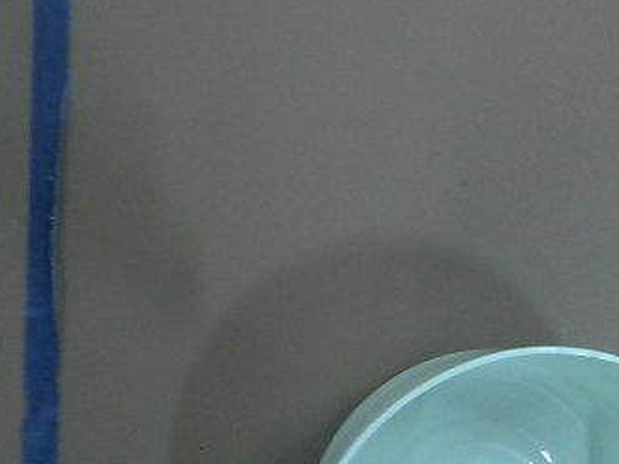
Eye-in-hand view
From the camera, how far is the point at 526,435?
approx. 255 mm
depth of the point at 382,390
approx. 232 mm
How much distance lies between the point at 563,418 and the point at 382,390, point to point?
approx. 60 mm
